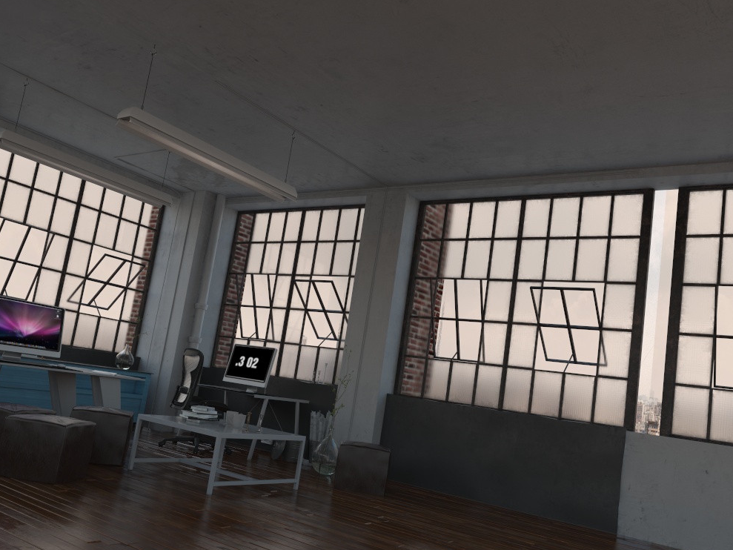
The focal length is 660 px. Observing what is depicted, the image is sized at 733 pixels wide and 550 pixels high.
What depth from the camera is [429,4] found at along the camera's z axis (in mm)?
4056

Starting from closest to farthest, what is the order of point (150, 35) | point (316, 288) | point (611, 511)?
1. point (150, 35)
2. point (611, 511)
3. point (316, 288)

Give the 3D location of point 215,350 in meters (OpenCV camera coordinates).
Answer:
(-2.11, 1.05, 9.15)

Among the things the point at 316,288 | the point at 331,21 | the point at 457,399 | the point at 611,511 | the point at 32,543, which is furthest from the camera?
the point at 316,288

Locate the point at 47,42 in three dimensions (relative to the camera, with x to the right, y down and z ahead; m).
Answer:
(-2.56, -1.86, 5.31)

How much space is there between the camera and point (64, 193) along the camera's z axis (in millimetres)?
8255

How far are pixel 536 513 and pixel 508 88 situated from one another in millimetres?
3792

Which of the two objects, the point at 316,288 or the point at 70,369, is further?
the point at 316,288

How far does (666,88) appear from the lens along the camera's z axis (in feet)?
15.1

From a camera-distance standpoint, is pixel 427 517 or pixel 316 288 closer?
pixel 427 517

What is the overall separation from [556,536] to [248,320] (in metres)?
5.21

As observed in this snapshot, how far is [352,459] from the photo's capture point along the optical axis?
5.89 m

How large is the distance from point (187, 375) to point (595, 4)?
5.40m

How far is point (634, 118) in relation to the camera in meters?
5.12

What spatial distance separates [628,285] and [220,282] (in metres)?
5.46

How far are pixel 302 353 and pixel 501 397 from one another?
8.95 feet

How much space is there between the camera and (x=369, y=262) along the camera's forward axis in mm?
7581

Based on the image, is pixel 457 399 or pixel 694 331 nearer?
pixel 694 331

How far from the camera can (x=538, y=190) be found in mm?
6786

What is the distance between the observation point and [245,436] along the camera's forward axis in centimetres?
498

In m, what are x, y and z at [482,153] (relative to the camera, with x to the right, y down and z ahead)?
(1.09, -1.15, 6.26)

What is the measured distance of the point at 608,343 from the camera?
618 centimetres

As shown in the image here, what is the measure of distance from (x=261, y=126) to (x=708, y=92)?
3853 millimetres
